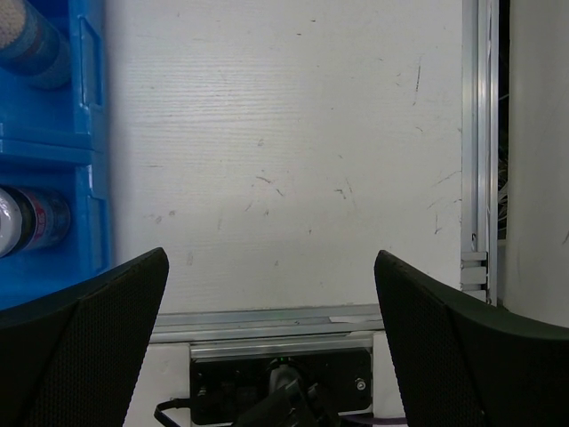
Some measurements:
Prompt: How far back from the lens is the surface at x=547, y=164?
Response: 40.1 cm

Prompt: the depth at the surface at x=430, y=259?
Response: 40.3 cm

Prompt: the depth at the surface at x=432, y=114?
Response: 39.6 cm

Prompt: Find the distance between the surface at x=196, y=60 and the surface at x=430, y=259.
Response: 34.0 cm

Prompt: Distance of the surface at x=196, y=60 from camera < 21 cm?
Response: no

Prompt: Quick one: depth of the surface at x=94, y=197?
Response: 30.8 cm

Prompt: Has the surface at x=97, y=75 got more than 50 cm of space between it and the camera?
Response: no

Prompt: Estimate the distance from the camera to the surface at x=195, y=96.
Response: 36.3 cm

